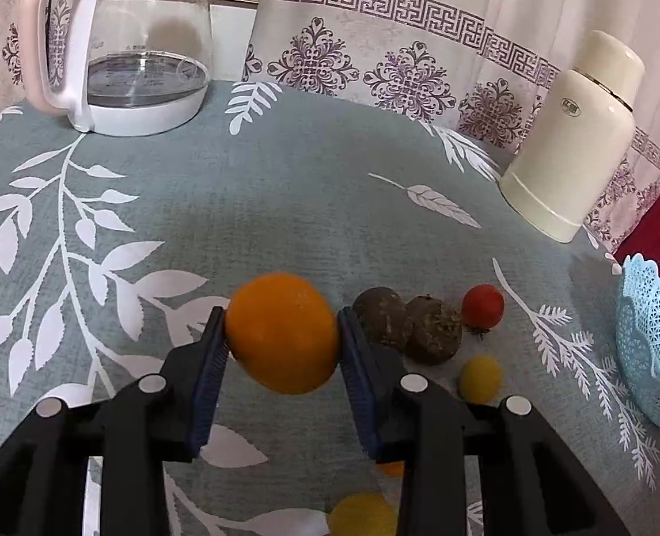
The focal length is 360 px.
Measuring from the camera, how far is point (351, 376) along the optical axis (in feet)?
0.325

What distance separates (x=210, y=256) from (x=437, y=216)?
19.4 centimetres

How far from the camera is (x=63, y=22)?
298 millimetres

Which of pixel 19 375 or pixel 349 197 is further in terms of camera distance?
pixel 349 197

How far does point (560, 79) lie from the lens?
0.966 ft

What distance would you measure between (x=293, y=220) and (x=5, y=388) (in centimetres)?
20.1

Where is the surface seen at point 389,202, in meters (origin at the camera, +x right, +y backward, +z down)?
(0.050, -0.288, -0.053)

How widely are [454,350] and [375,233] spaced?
4.19 inches

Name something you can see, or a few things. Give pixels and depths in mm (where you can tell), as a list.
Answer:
- cream flask (572, 140): 298 mm
- red tomato (483, 307): 207 mm
- glass kettle (140, 42)
- grey leaf-print tablecloth (112, 227): 182 mm

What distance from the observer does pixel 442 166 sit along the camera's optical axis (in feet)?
1.247

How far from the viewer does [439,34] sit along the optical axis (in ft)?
1.350

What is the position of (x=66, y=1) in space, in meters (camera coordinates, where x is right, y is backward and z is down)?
(-0.353, -0.278, -0.364)

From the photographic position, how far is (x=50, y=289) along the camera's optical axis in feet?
0.462

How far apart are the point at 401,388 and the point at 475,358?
0.402ft

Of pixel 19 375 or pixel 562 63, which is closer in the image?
pixel 19 375

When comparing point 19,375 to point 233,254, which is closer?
point 19,375

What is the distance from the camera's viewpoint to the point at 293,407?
0.495ft

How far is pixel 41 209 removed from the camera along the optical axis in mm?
167
